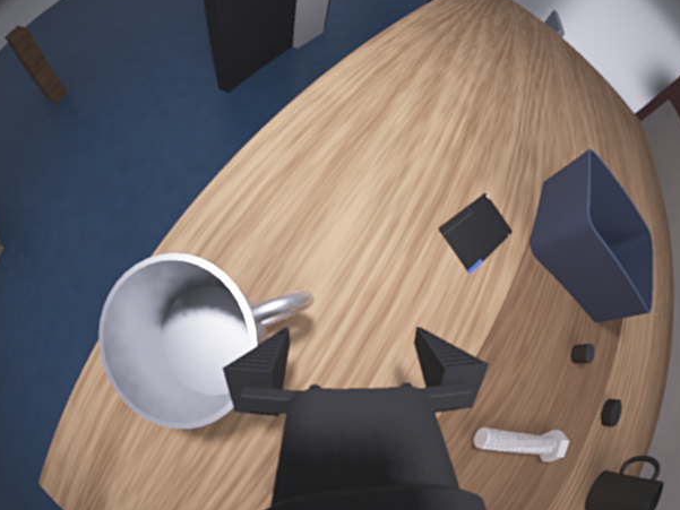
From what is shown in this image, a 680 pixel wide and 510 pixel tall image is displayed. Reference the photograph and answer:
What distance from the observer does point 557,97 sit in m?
0.419

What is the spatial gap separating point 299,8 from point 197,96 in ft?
1.900

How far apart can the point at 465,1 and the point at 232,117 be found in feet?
2.863

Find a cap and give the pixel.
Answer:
[583, 353]

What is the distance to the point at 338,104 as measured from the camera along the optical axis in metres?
0.285

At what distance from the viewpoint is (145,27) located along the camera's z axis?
1.062 m

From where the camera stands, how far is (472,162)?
297 mm

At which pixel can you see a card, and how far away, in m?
(475,232), 0.269 m

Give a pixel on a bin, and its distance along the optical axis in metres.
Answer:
[583,248], 0.216 metres

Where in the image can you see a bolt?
[523,442]

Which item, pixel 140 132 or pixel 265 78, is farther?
pixel 265 78

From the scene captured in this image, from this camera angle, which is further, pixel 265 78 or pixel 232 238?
pixel 265 78

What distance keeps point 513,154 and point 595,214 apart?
0.505 ft

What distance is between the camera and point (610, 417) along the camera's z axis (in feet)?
0.733

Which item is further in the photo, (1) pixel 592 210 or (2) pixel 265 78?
(2) pixel 265 78

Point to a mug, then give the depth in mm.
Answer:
[182,337], 192 mm

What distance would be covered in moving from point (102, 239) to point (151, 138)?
0.420 metres

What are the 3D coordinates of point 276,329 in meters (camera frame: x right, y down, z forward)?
(-0.048, 0.057, 0.211)

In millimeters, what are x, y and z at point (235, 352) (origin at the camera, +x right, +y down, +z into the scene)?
(-77, 72, 197)

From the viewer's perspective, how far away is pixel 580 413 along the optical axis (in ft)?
0.768

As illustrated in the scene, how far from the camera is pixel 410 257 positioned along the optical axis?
9.78 inches

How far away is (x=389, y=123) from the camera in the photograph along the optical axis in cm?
29.0
